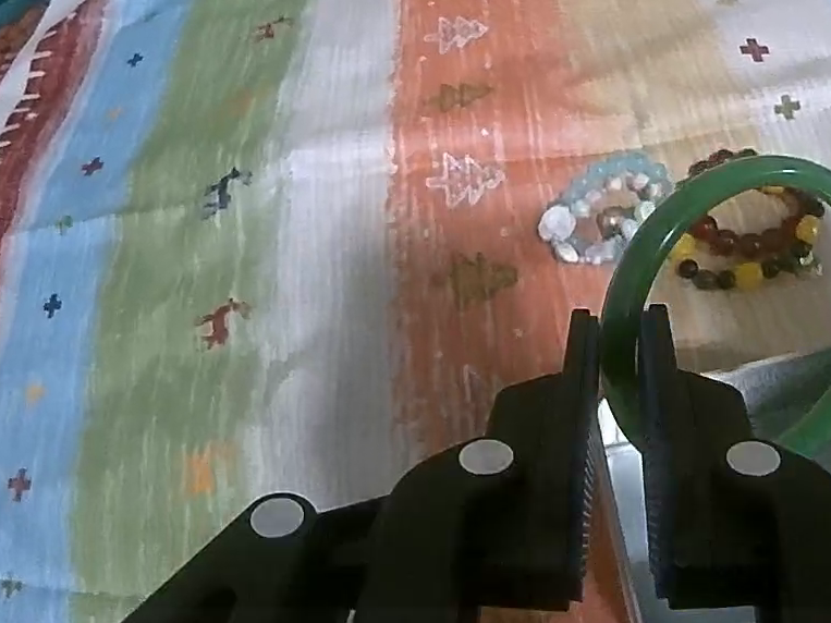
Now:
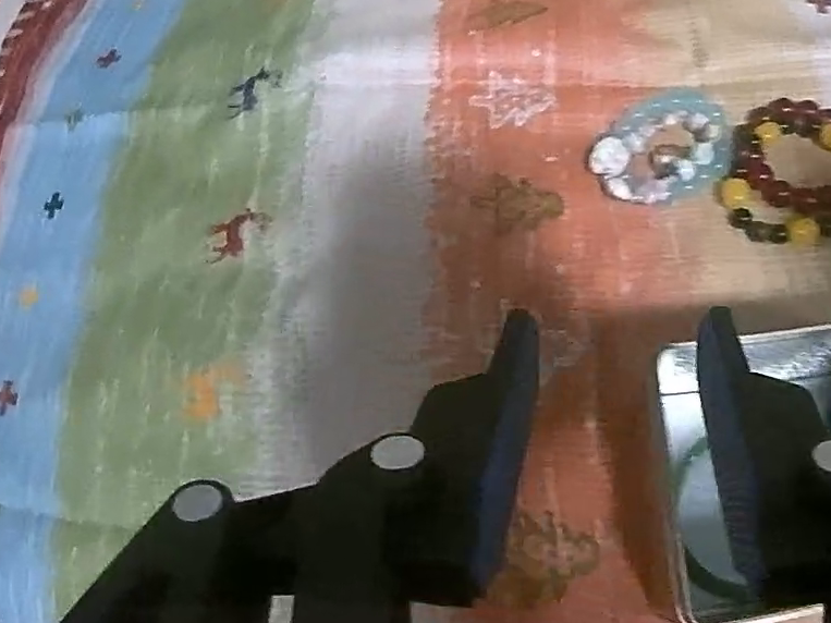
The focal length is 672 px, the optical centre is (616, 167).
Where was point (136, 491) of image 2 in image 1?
[146, 564]
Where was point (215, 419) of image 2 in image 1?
[213, 494]
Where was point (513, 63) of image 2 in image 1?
[464, 144]
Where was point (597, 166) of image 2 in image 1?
[545, 233]
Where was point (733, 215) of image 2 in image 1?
[680, 267]
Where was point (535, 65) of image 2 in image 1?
[485, 144]
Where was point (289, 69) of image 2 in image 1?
[257, 168]
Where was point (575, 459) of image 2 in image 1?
hidden
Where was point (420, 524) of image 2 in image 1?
on the gripper
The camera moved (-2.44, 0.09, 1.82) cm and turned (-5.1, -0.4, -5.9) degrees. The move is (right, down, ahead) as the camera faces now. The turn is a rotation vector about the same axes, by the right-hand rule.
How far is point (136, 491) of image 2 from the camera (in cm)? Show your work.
Same point in image 1: (146, 564)
Lens distortion: too large to triangulate
Depth by eye ≈ 20.0 cm
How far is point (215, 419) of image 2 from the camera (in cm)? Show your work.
Same point in image 1: (213, 494)
Lens distortion: too large to triangulate
Depth by eye ≈ 22.6 cm
